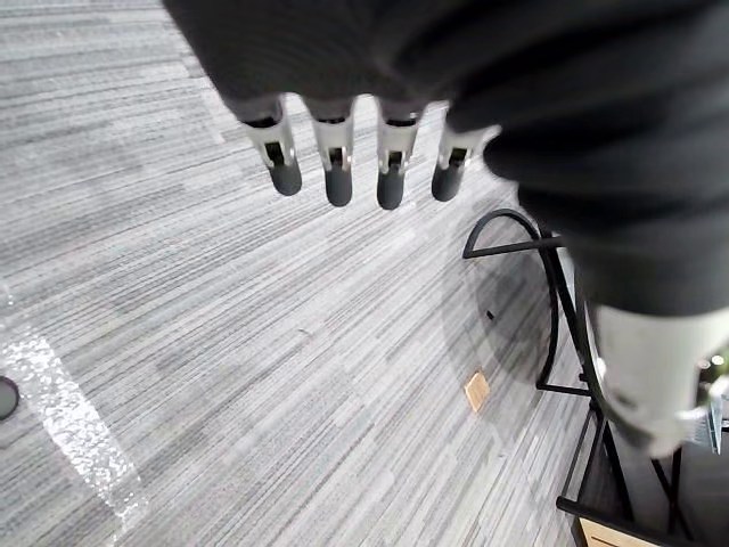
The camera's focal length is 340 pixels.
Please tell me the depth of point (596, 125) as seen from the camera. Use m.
That's 0.051 m.
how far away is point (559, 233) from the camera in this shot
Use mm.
Point (559, 233) sits about 71 mm away.
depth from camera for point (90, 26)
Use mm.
Looks like 490 mm.
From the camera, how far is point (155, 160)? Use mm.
It's 526 mm away.
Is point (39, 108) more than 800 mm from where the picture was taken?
No
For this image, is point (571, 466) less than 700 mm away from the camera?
No
